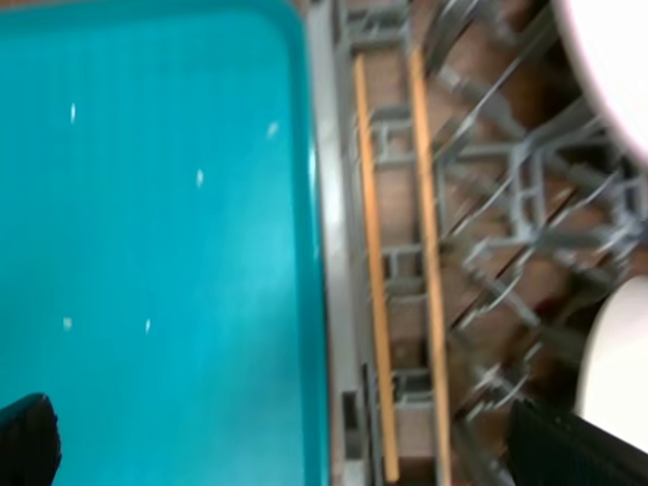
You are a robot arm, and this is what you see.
Question: which is deeper the spot at pixel (192, 408) or the spot at pixel (13, 414)
Answer: spot at pixel (192, 408)

Question: Let me know the depth of the spot at pixel (108, 100). Give it in cm. Round it.
Answer: 30

Question: Where along the depth axis is the spot at pixel (492, 202), counting from the camera? Give it in cm. Round it.
Answer: 27

Question: Give me the depth of the spot at pixel (517, 181). Give it in cm. Round it.
Answer: 27

Question: How far is the spot at pixel (393, 323) to the spot at pixel (192, 408)? Give it in cm. Round it.
Answer: 14

